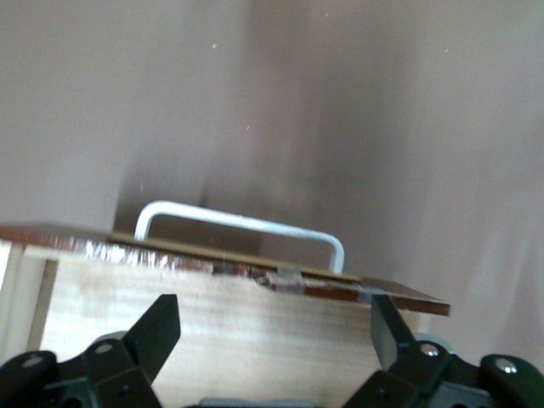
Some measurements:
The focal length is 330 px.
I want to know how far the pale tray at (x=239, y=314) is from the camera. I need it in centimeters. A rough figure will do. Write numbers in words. Twenty-nine centimetres.
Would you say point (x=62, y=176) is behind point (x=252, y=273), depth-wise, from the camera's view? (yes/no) Yes.
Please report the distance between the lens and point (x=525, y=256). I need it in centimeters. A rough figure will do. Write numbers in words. Forty-seven centimetres.
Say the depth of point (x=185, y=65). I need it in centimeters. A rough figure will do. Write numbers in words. Thirty-nine centimetres.
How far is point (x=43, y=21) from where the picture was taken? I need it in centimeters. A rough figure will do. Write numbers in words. Thirty-six centimetres.
